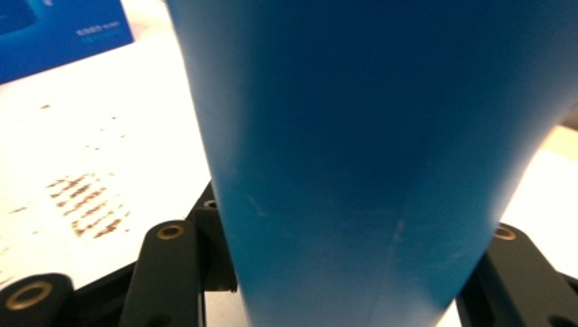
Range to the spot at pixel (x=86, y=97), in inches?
approx. 11.4 in
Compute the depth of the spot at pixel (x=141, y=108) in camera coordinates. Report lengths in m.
approx. 0.277 m
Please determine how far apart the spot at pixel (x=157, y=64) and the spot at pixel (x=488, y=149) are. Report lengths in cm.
approx. 36.6 cm
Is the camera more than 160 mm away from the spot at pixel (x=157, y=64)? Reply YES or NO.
YES
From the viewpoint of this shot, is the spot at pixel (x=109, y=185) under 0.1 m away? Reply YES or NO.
NO
